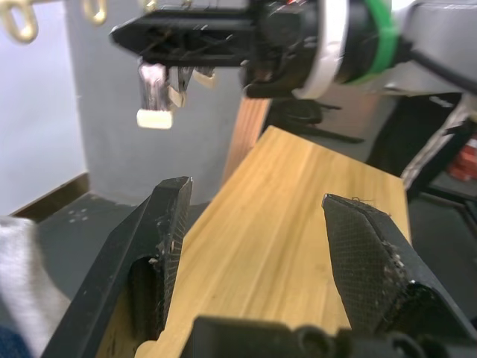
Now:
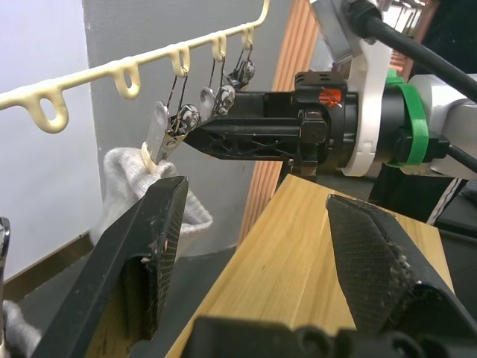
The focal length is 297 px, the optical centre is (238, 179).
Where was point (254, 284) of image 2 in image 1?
[234, 221]
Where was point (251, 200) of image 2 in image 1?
[233, 148]
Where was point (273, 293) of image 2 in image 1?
[252, 228]
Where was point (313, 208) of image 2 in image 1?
[292, 157]
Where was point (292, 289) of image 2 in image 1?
[269, 226]
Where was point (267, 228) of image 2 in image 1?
[248, 174]
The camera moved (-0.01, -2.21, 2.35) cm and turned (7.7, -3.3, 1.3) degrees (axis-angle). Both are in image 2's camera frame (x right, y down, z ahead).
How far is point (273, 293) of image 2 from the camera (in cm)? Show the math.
In image 1: (252, 228)
Lens distortion: small
Corrected for the turn = (252, 228) rotated by (-7.7, 3.3, -1.3) degrees = (272, 270)
Shift in y = 270 - 293 = -23 px
Pixels from centre = 270 - 179 = 91 px
Depth = (focal length × move down - pixels from centre × move ahead) / shift = (297 × (-2.21) - 91 × 2.35) / (-23) = (-656.37 - 213.85) / (-23) = -870.22 / (-23) = 37.8 cm
